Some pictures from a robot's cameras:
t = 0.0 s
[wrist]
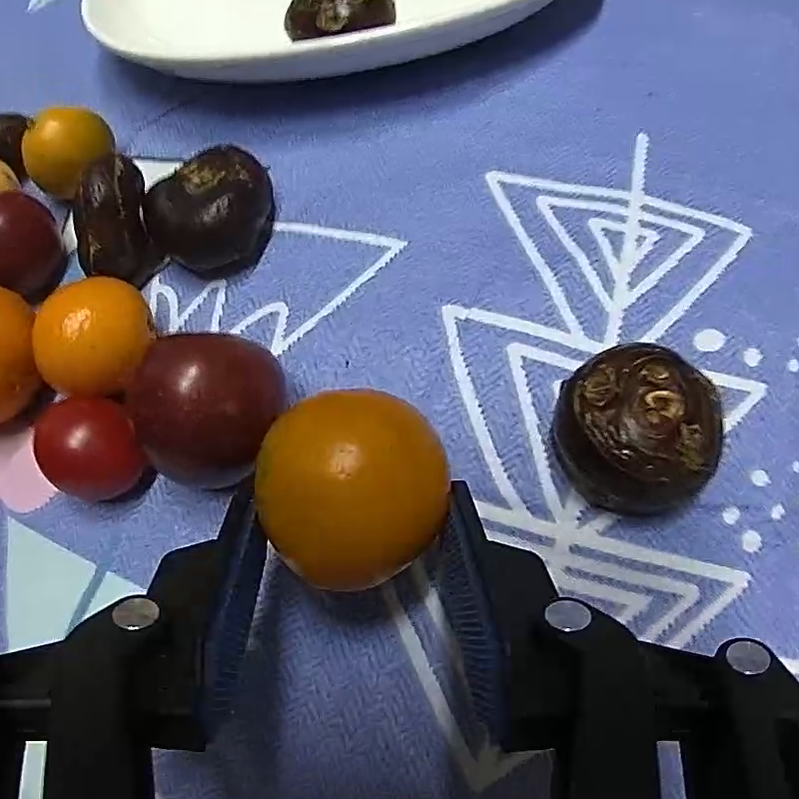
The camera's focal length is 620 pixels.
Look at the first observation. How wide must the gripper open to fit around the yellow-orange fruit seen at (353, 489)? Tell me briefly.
Around 3.5 centimetres, I'd say.

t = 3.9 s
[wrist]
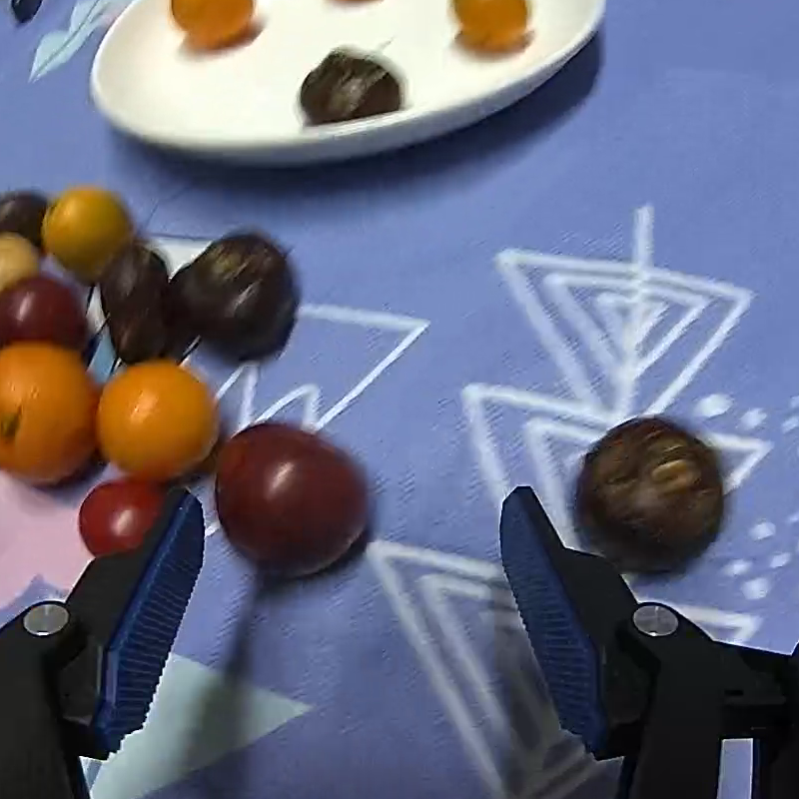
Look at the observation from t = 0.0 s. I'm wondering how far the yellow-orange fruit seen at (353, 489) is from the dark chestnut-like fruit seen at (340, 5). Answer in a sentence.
It's about 17.5 centimetres.

